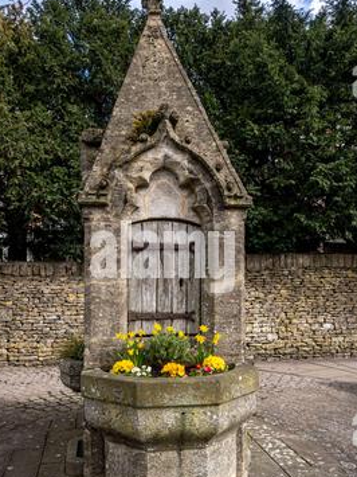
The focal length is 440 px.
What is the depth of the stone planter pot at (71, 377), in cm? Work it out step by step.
Opposite edges: (73, 359), (73, 391)
True span: about 33.7 cm
Span in pixels = 391 - 359 = 32 px
Depth = focal length * true span / span in pixels = 440 * 33.7 / 32 = 463.4 cm
